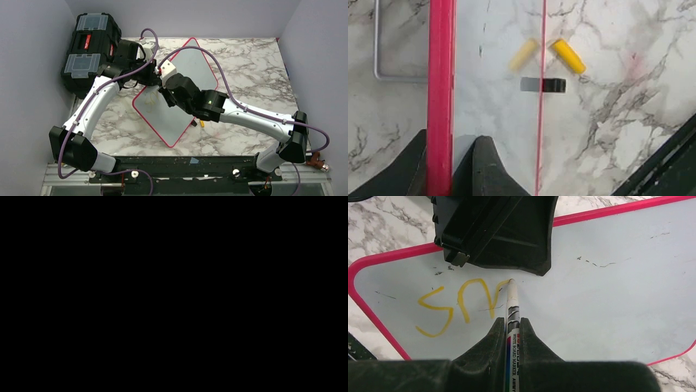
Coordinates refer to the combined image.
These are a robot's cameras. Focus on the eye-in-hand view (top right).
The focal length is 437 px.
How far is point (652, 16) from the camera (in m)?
0.47
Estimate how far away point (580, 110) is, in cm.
43.8
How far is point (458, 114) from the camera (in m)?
0.12
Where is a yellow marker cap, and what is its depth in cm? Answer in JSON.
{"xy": [567, 55], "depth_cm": 41.8}
